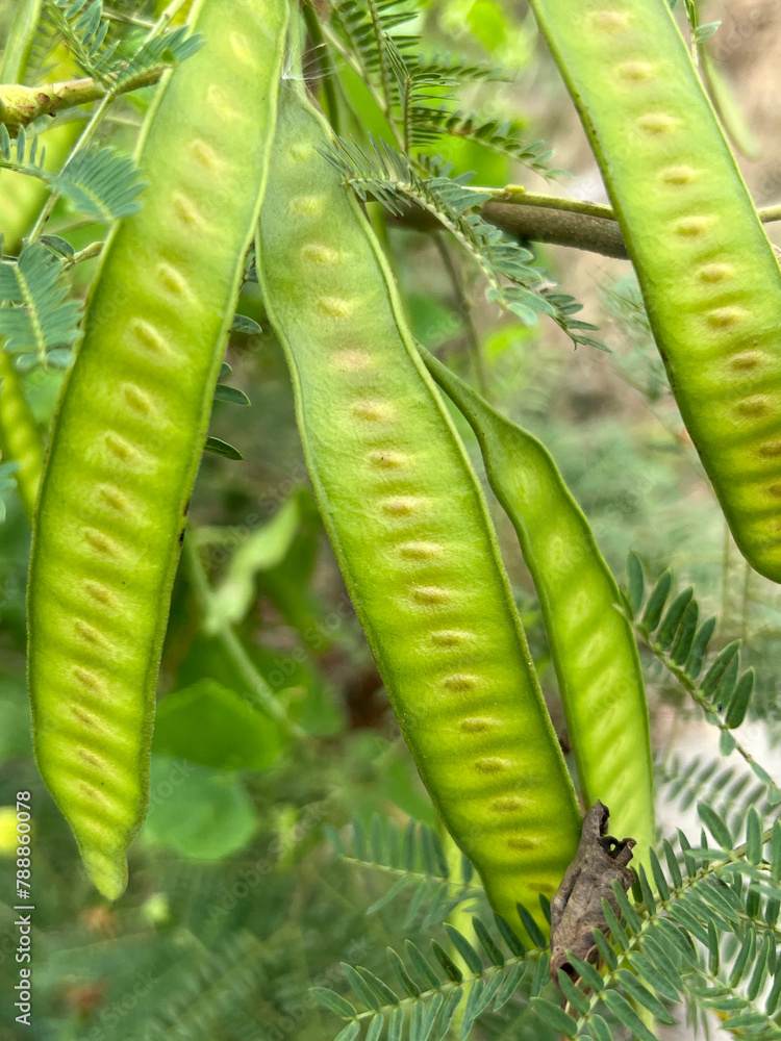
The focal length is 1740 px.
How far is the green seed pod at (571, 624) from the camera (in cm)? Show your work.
Endpoints: (468, 387), (641, 861)
True size ≈ 8.3 cm
Size in pixels = √((641 − 468)² + (861 − 387)²) = 505 px
Distance from the camera = focal length × true size ÷ size in pixels = 1740 × 8.3 ÷ 505 = 28.6 cm
